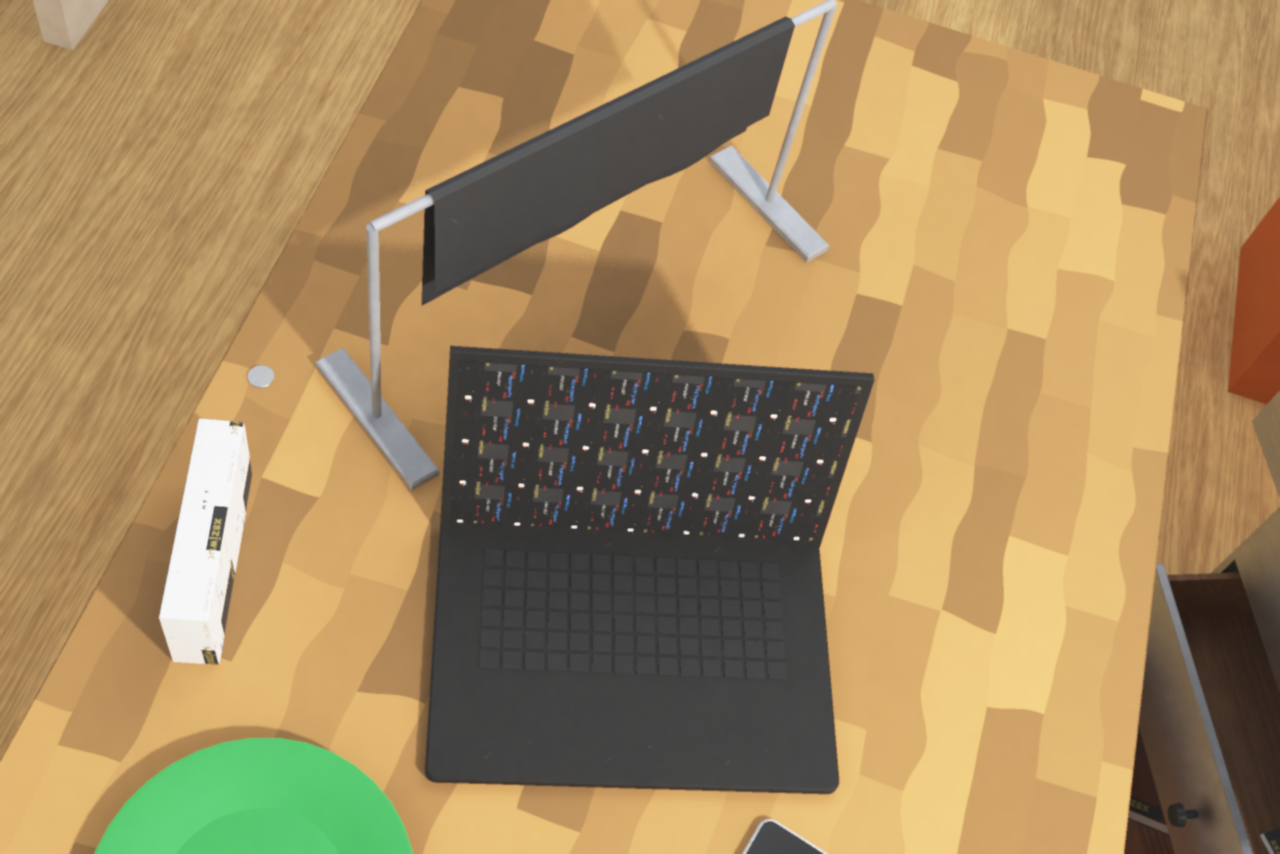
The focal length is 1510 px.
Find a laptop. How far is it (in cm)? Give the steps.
Pixel: (636, 573)
Edge pixels: (637, 788), (662, 359)
Size in the image = √((662 - 637)² + (788 - 359)²) = 430 px
Actual size ≈ 35.1 cm
Distance from the camera = focal length × actual size / size in the image = 1510 × 35.1 / 430 = 123.3 cm
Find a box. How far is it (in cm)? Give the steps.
Pixel: (207, 543)
Edge pixels: (185, 662), (227, 421)
Size in the image = √((227 - 185)² + (662 - 421)²) = 245 px
Actual size ≈ 20.1 cm
Distance from the camera = focal length × actual size / size in the image = 1510 × 20.1 / 245 = 123.9 cm
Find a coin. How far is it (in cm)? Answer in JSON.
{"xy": [260, 376], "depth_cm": 139.2}
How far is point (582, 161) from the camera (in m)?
1.258
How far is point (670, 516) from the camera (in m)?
1.328
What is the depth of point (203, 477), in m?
1.233
